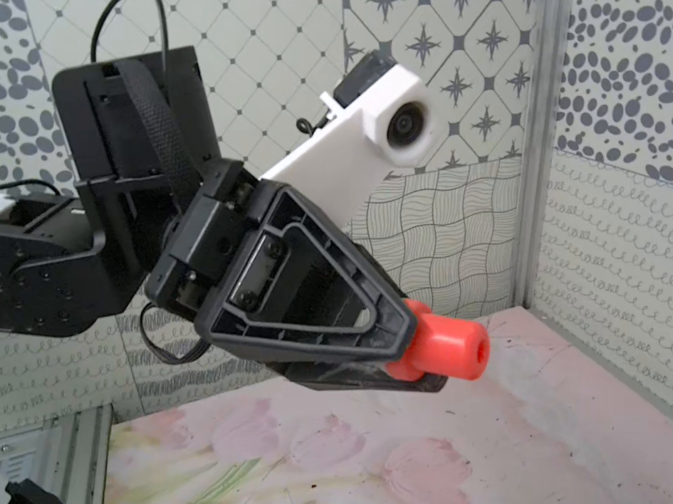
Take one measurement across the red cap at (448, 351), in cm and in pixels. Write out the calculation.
Actual size ≈ 2.5 cm
Edges: (412, 341), (486, 363)
Apparent size = √((486 - 412)² + (363 - 341)²) = 77 px
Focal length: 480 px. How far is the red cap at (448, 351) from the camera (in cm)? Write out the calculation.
Depth = focal length × actual size / apparent size = 480 × 2.5 / 77 = 15.6 cm
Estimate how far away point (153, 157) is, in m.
0.24
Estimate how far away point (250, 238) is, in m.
0.20
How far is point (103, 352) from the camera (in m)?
0.68
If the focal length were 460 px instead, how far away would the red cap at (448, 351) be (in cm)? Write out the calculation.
Depth = focal length × actual size / apparent size = 460 × 2.5 / 77 = 14.9 cm
